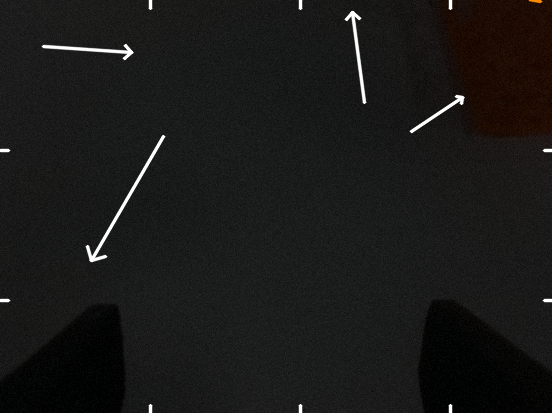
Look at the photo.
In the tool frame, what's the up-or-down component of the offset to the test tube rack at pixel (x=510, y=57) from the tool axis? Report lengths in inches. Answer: Nudge it 0.3 in up.
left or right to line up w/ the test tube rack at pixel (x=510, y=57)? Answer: It's right for the test tube rack at pixel (x=510, y=57).
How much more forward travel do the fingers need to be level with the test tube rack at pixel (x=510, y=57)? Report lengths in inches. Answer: Still 13.1 in.
